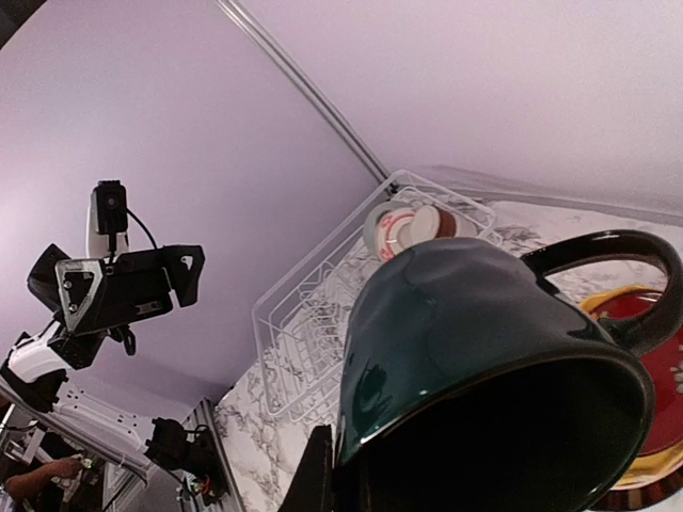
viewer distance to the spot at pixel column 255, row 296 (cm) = 86
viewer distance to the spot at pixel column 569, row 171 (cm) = 47
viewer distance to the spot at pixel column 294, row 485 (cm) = 7
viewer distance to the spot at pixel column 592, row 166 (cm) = 42
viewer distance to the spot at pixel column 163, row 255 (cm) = 35
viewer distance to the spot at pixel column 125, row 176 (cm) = 68
